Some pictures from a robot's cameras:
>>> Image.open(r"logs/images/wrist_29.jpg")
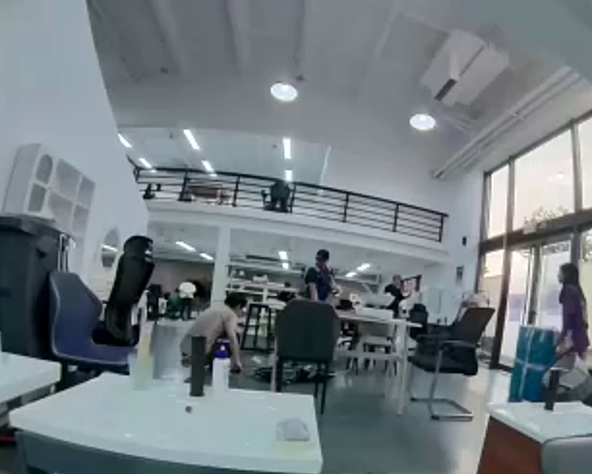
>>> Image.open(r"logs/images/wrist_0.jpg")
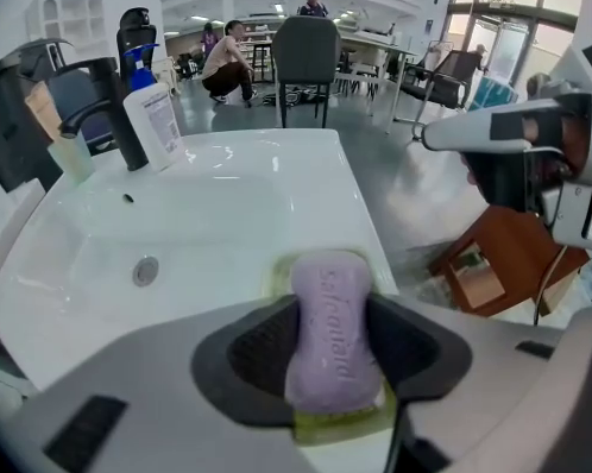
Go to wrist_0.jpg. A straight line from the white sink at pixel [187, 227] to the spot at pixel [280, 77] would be 117 centimetres long.
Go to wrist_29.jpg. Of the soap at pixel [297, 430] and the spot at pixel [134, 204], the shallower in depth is the soap at pixel [297, 430].
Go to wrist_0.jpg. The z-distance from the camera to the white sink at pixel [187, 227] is 18 centimetres.
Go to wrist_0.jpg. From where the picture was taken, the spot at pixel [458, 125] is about 8 centimetres away.
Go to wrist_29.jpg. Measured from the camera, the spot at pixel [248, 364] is 296 centimetres away.
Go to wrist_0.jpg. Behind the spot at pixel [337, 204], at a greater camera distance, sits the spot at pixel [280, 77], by 67 centimetres.
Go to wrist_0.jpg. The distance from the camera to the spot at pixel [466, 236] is 59 centimetres.
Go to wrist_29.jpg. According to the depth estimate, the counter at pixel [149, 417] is 58 centimetres from the camera.
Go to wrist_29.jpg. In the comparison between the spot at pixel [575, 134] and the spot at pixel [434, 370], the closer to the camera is the spot at pixel [434, 370].
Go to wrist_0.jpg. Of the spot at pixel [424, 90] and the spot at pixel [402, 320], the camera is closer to the spot at pixel [402, 320].
